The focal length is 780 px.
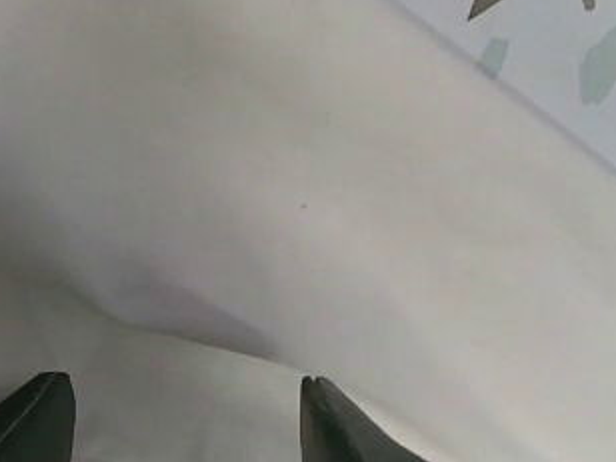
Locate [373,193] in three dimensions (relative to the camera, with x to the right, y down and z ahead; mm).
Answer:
(14, -8, 177)

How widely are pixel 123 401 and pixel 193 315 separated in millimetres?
25

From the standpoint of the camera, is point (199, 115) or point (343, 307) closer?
point (199, 115)

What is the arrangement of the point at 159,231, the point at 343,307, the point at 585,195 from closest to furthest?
the point at 159,231 < the point at 343,307 < the point at 585,195

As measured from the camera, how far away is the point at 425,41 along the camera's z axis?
0.170 m

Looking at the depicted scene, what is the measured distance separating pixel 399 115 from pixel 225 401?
2.96 inches

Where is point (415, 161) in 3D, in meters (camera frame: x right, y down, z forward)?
(0.023, -0.015, 0.178)

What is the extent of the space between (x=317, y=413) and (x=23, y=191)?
6.9 centimetres

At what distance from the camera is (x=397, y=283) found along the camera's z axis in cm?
18.8

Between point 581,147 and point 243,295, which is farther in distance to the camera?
point 581,147

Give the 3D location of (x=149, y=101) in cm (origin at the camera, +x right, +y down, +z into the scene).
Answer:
(-3.1, -2.5, 14.8)

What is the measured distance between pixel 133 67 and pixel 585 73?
0.355 feet

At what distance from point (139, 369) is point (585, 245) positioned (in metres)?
0.119

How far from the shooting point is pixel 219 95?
15.4 cm

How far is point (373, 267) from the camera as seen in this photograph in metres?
0.183

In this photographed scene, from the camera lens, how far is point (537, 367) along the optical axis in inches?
8.55

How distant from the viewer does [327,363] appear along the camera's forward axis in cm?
18.6

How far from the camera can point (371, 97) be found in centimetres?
16.9

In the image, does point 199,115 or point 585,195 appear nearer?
point 199,115

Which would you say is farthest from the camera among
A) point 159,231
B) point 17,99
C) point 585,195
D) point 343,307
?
point 585,195

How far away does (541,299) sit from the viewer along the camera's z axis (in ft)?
0.687

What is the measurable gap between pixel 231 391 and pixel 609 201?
4.26 inches

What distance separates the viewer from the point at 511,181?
0.192 meters
